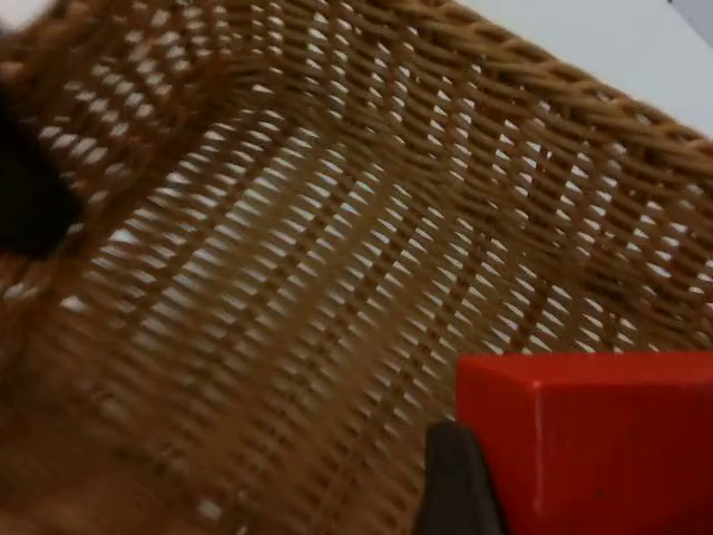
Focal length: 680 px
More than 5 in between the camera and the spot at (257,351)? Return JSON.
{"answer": true}

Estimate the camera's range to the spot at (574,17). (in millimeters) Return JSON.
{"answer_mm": 465}

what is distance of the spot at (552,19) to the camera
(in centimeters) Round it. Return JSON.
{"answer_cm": 46}

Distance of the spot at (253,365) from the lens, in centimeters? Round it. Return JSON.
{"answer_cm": 28}

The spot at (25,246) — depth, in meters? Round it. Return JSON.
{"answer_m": 0.22}

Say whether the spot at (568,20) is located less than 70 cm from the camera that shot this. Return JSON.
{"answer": true}

